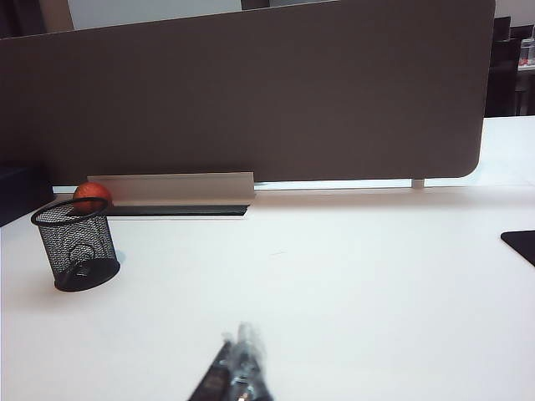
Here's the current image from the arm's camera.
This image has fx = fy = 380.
The object referred to as the black basket @ (73, 225) is roughly 12.4 cm long.
Measured from the camera, the black basket @ (73, 225) is 46.9 cm away.
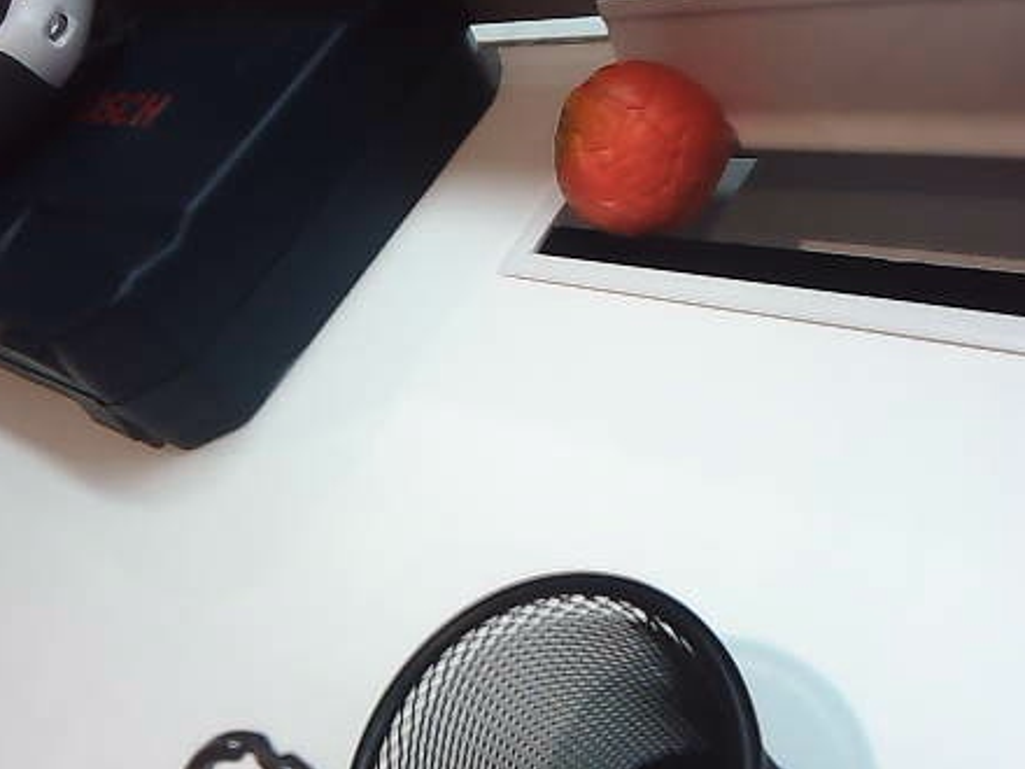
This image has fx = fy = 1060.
Measured from the camera, the orange ball @ (646, 140) is 42.2 cm away.
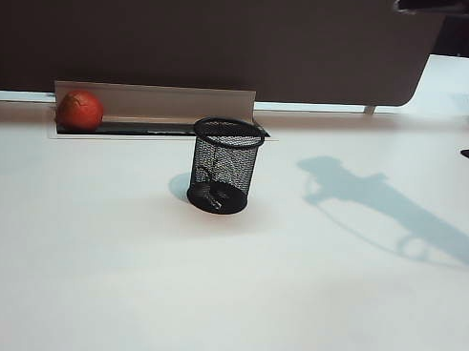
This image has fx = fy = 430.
Measured from the camera, the black basket @ (227, 142) is 54.0 cm away.
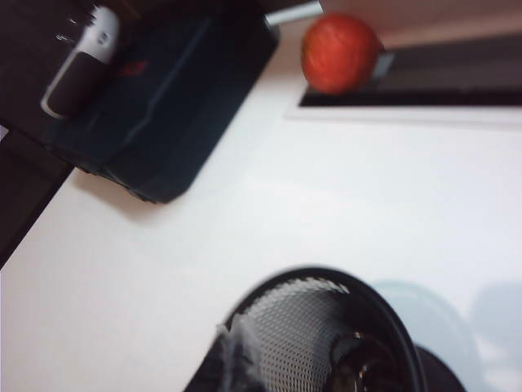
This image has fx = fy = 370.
Measured from the camera, the orange ball @ (341, 46) is 32.8 cm away.
